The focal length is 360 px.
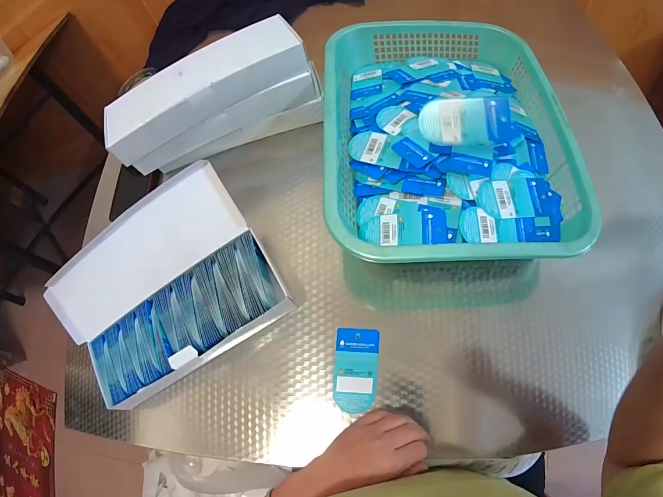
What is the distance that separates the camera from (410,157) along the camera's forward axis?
38.7 centimetres

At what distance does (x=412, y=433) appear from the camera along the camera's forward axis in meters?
0.30

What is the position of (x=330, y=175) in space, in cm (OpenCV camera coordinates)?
(-0.1, -7.6, 36.7)

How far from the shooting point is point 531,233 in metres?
0.35

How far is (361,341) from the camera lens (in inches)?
15.44

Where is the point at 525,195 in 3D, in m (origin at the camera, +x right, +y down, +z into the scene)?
(0.221, -0.066, 0.365)

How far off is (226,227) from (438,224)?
0.780ft

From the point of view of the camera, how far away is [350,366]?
0.38 metres

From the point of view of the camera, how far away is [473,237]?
13.93 inches

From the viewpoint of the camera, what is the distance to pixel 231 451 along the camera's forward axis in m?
2.47

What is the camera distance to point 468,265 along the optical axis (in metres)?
0.61

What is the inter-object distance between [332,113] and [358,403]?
0.33m

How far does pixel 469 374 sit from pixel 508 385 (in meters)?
0.07

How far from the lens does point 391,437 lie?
0.29m

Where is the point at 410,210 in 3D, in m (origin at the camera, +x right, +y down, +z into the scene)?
(0.088, -0.043, 0.391)
